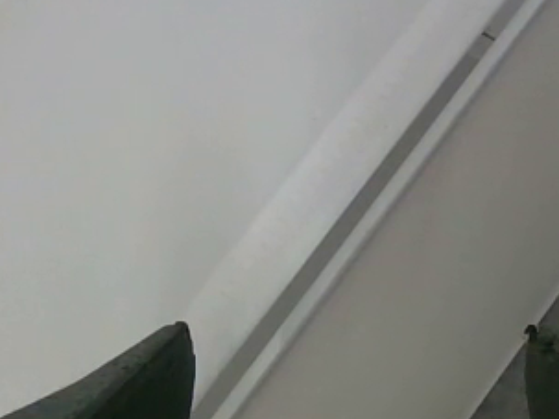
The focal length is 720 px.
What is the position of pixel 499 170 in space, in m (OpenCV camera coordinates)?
(0.070, -0.012, 0.226)

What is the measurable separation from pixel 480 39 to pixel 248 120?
0.214 ft

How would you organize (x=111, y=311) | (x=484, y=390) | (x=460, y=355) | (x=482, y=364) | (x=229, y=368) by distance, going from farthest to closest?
(x=484, y=390)
(x=482, y=364)
(x=460, y=355)
(x=111, y=311)
(x=229, y=368)

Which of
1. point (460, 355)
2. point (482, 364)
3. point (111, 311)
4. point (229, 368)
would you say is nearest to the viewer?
point (229, 368)

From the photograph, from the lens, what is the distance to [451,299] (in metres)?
0.264

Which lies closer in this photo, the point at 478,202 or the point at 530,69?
the point at 530,69

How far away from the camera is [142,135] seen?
0.215m

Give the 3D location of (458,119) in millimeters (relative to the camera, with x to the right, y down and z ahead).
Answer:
(46, -23, 182)

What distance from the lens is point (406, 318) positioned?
0.236m

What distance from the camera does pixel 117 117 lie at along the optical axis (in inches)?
8.72

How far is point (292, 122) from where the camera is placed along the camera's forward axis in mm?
195

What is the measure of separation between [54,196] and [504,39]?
0.134 meters

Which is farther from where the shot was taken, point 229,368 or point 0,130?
point 0,130

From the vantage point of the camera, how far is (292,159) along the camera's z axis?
0.190 meters

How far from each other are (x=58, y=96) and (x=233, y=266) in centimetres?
8.9

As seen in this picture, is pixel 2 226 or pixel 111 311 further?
pixel 2 226

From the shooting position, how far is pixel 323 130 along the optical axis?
18.9 centimetres

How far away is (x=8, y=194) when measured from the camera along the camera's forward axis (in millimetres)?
227

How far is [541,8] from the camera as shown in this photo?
7.27 inches

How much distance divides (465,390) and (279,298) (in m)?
0.242

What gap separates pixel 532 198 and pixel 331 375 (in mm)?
118

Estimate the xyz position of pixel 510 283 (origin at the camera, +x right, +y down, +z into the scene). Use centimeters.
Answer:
(10.7, 3.4, 32.2)

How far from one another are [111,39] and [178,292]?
89mm
